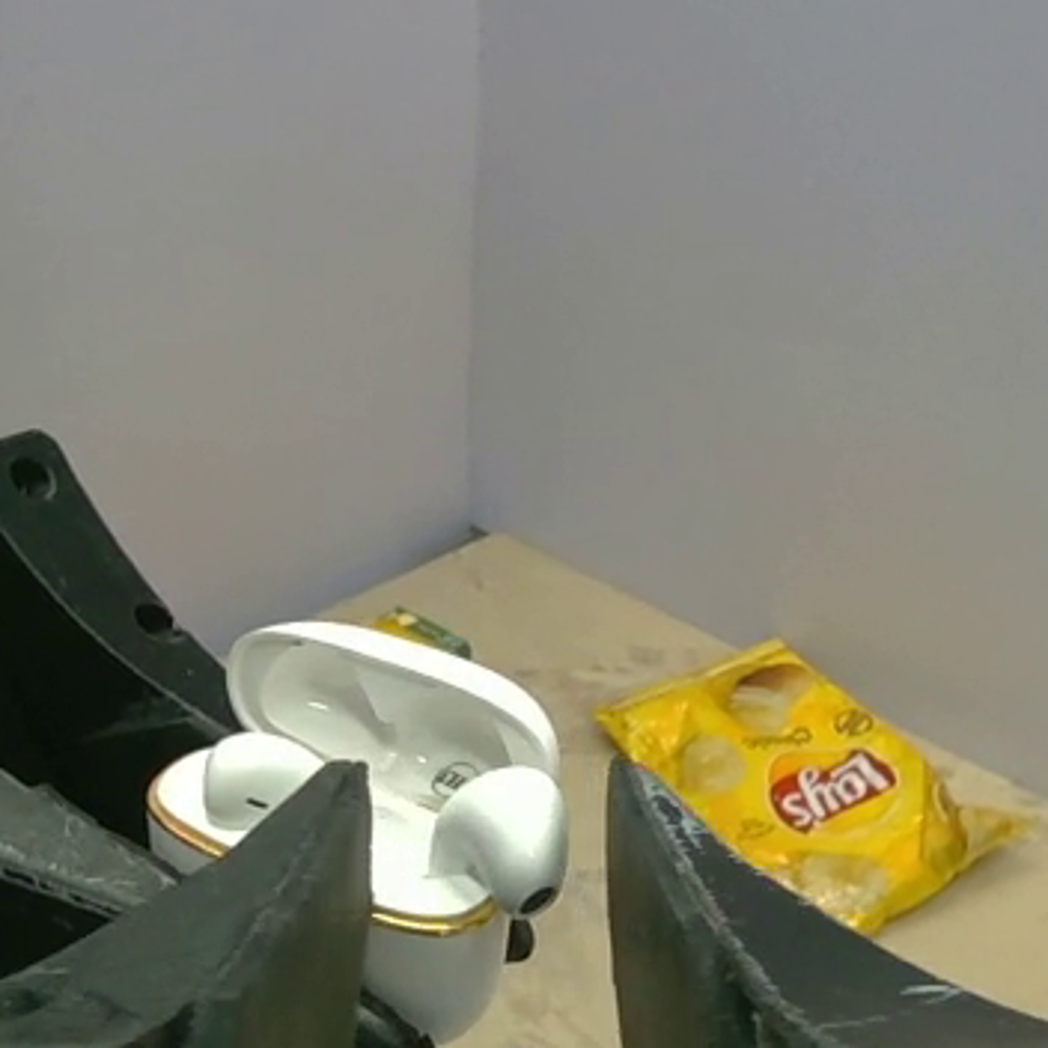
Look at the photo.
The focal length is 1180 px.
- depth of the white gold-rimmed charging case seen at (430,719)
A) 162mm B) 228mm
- A
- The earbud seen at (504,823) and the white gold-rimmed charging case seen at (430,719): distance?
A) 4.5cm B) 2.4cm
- B
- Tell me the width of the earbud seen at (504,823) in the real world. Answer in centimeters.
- 1.7cm
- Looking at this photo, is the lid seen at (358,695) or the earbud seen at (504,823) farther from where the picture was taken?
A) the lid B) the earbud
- A
